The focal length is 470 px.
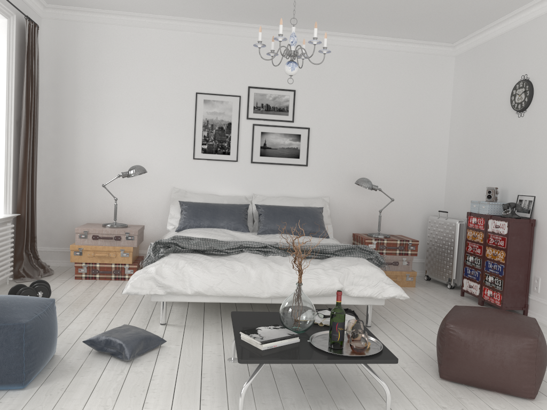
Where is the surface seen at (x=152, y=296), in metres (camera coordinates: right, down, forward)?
(-0.92, 0.69, 3.60)

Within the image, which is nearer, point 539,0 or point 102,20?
point 539,0

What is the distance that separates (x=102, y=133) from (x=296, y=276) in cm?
328

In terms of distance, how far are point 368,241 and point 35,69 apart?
4.10 metres

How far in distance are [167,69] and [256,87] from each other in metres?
1.09

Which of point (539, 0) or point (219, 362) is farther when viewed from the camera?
point (539, 0)

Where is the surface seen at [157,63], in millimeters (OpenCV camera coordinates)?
(-1394, -1696, 5685)

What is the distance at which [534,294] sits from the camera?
449 cm

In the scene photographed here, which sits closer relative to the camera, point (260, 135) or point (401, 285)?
point (401, 285)

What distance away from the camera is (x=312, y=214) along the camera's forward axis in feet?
18.0

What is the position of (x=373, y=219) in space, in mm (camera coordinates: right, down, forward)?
(1298, 191, 6171)

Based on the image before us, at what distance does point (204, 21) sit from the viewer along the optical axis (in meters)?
5.65

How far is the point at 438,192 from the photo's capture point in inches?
247

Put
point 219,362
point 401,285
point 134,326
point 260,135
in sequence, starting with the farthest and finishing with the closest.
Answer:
point 260,135
point 401,285
point 134,326
point 219,362

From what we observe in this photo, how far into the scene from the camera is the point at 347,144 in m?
6.06

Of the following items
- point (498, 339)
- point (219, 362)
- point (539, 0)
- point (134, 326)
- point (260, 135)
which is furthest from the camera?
point (260, 135)

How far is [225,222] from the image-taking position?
5236mm

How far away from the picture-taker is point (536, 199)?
4.51 m

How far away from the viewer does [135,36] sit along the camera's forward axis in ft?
18.5

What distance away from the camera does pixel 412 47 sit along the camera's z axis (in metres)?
6.07

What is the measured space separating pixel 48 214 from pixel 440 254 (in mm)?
4716

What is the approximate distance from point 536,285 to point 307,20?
3.70m

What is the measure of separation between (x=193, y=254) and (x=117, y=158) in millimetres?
2351
